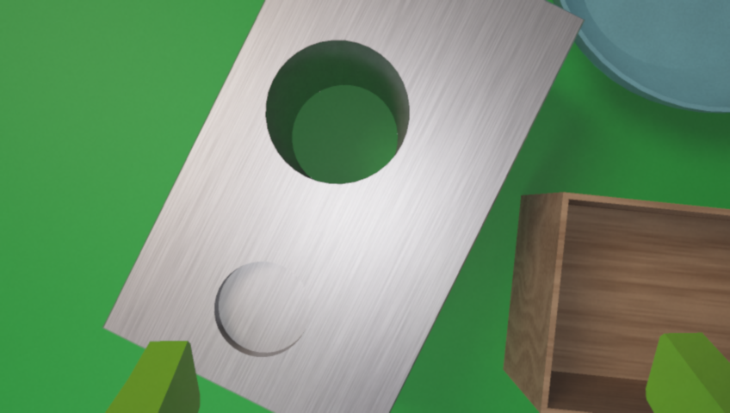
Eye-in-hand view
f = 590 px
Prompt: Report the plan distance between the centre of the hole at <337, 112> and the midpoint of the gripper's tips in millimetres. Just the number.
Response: 55

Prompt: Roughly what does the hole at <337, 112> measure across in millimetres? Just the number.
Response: 39

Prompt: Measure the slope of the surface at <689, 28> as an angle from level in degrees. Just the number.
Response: 0

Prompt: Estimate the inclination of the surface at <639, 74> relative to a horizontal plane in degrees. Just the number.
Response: 41

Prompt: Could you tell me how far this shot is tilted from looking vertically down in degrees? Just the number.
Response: 0

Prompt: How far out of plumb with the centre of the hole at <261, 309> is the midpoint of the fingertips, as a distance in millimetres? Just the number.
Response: 37

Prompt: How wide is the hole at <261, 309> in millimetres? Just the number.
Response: 25

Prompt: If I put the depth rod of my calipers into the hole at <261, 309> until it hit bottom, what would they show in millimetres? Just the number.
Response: 5

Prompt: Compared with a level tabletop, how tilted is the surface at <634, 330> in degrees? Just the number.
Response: 0

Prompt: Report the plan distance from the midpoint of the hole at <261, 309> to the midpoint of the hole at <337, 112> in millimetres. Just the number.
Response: 56

